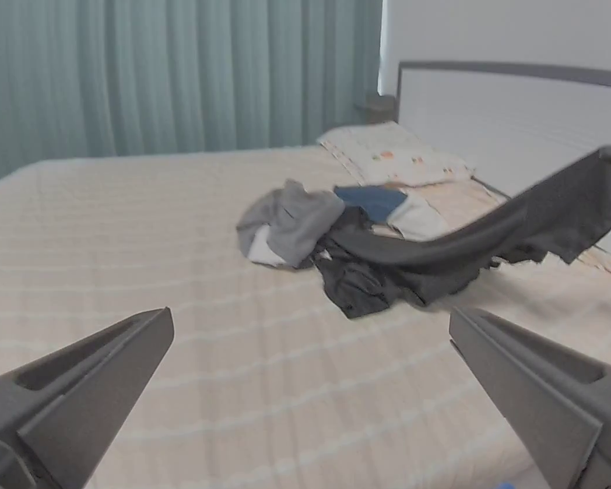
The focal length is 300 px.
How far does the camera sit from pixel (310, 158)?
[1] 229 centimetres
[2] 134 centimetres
2
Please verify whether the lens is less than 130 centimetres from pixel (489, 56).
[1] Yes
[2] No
1
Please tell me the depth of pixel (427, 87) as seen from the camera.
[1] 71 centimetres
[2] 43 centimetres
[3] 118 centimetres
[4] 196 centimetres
3
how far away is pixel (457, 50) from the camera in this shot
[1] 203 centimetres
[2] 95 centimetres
2
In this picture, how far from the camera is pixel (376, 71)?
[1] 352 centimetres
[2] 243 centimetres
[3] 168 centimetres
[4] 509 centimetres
3
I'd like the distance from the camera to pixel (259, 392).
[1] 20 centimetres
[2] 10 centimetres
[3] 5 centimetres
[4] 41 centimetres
4
